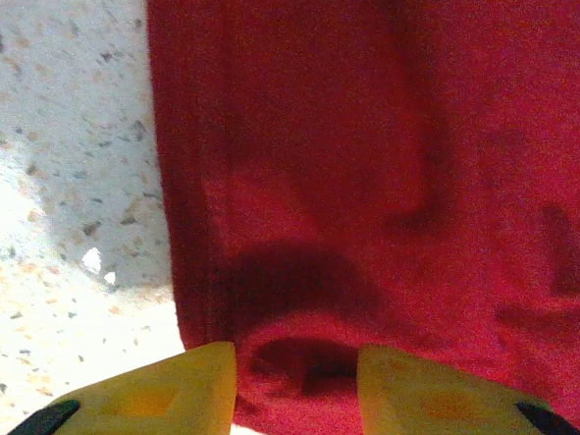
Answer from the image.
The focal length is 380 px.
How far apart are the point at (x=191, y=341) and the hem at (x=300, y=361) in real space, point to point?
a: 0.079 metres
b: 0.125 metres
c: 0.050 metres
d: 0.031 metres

d: 0.031 metres

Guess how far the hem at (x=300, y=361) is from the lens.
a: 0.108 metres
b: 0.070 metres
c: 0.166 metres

a: 0.108 metres

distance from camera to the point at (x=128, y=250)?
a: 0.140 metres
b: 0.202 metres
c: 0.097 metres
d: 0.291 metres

c: 0.097 metres

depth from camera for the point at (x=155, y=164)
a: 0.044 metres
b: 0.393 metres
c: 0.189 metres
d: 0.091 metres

d: 0.091 metres

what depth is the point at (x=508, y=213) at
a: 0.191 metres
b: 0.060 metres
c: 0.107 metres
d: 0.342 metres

c: 0.107 metres

